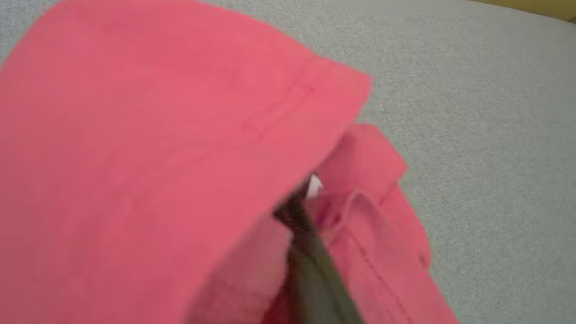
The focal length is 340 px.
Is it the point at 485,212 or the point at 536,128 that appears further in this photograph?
the point at 536,128

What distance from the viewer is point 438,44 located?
0.45 metres

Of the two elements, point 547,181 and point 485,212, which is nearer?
point 485,212

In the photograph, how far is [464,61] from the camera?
0.46 m

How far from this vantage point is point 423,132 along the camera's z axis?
14.46 inches

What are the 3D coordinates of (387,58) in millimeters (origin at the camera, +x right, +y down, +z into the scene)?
(110, -115, 391)

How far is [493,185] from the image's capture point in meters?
0.39

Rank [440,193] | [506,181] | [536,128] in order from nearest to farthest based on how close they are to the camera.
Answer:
[440,193], [506,181], [536,128]

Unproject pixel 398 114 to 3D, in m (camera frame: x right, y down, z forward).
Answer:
(0.109, -0.048, 0.359)

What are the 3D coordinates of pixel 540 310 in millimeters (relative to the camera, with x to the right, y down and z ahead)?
(227, 134, 352)

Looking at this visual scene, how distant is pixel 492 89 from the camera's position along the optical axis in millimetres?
467

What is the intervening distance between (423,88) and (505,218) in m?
0.15

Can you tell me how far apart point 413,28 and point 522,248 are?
0.886 ft

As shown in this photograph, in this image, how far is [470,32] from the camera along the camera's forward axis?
500 mm

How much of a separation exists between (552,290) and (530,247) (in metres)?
0.04

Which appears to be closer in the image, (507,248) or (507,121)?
(507,248)

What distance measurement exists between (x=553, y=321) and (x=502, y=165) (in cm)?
15.3

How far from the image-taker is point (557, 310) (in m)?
0.36

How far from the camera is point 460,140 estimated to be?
389mm

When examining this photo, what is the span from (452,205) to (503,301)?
87 millimetres

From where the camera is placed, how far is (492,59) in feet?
1.64

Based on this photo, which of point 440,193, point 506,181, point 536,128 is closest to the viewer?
point 440,193

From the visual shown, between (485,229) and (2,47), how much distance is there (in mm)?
438
